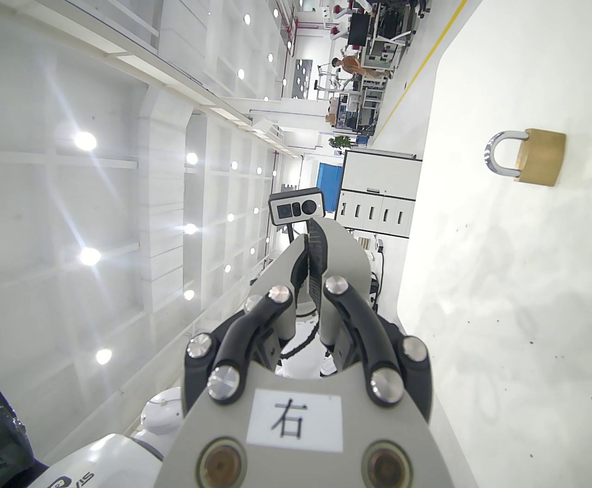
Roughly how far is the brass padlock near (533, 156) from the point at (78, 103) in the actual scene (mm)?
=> 3655
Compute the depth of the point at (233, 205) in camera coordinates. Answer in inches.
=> 203.8
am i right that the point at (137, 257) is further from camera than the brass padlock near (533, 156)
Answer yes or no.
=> Yes
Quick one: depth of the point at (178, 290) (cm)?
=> 393.1
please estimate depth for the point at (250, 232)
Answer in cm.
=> 597.8
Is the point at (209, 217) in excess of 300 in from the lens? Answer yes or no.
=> No
